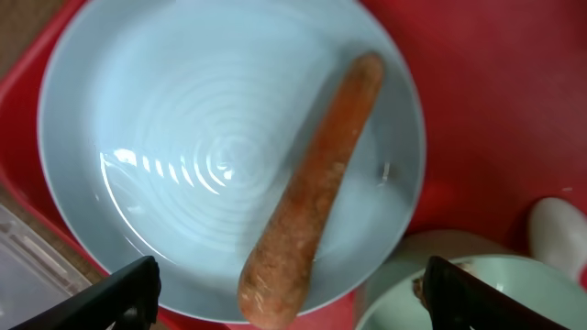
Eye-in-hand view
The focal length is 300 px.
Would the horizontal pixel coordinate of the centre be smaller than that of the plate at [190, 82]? no
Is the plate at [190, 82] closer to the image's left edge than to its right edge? yes
